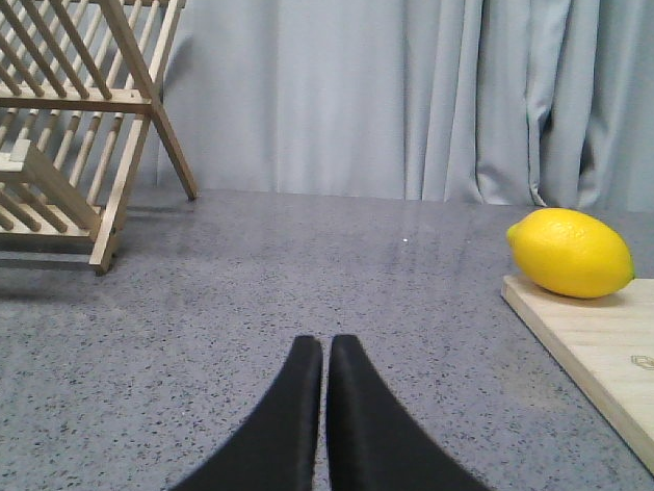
<question>Pixel (328, 447) vs pixel (80, 351): is the first one nearer the camera?</question>
<answer>yes</answer>
<question>Between pixel (604, 349) and pixel (583, 82), how much farther out is the latter? In m, please. Leave out the unit.</question>
<answer>0.361</answer>
<question>Estimate the real-world distance between pixel (583, 82) and pixel (118, 433). In m, please. Leave out the unit.</question>
<answer>0.696</answer>
<question>Give me the depth of pixel (118, 433). In m, please. Leave out the unit.</question>
<answer>0.263</answer>
